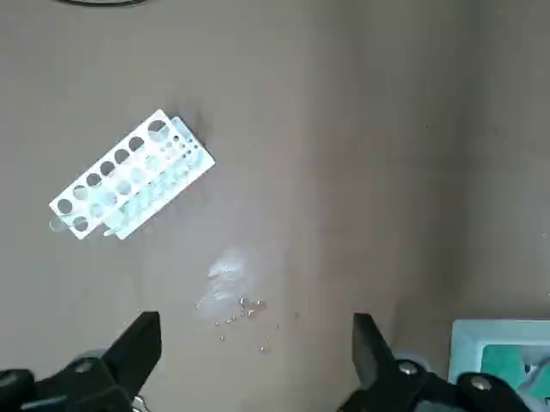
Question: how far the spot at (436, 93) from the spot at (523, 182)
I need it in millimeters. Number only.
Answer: 223

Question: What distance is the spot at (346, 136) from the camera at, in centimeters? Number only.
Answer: 57

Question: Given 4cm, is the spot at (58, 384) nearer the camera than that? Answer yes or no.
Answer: No.

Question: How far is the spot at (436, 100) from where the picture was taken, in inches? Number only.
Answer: 22

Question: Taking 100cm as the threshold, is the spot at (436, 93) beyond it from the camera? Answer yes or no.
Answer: No.

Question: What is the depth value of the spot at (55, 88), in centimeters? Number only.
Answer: 55

